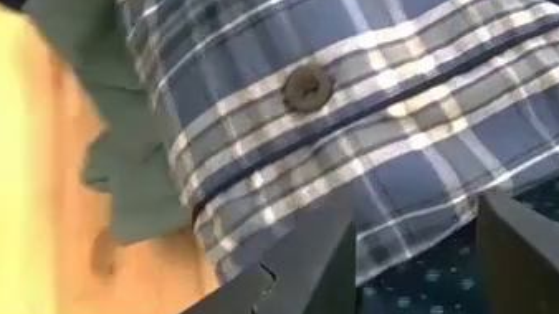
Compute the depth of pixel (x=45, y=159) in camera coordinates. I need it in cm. Maybe 37.9 centimetres.
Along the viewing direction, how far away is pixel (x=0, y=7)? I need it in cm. Close to 48.7 centimetres.
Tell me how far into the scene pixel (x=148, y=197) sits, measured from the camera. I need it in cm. Somewhere near 30.6 centimetres.
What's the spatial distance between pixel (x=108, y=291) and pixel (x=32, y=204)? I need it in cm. The distance is about 9.2 centimetres.
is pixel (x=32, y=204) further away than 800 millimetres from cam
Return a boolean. False
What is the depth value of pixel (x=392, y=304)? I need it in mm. Approximately 223 millimetres.
